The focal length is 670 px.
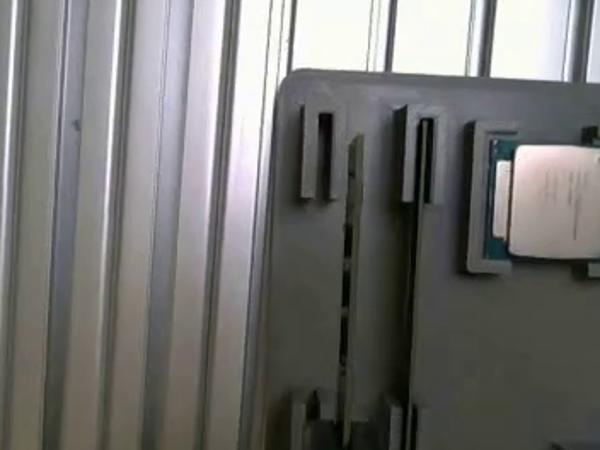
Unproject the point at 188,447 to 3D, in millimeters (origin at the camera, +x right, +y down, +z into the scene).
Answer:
(-45, 90, 266)

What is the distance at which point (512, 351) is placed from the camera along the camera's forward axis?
0.871ft

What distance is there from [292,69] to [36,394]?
0.164 meters

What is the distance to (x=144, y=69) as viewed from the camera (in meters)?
0.263

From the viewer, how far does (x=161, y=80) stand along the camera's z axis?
0.264 metres

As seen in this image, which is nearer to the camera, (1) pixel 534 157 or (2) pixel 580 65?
(1) pixel 534 157

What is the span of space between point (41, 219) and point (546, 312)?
20.2 cm

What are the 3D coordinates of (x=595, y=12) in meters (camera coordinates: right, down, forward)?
(0.119, -0.085, 0.273)

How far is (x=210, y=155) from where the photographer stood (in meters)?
0.265

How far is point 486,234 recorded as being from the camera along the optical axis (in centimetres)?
25.3

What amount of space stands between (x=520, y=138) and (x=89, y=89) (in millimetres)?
168

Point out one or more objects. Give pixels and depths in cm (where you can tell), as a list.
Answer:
- processor chip (558, 198): 25.1 cm
- grey holder (508, 375): 26.6 cm
- ram (345, 275)

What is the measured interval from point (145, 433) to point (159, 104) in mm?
131

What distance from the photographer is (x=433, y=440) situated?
0.264 metres

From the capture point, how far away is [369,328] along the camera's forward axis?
0.858ft

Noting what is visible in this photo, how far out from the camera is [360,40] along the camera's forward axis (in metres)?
0.267
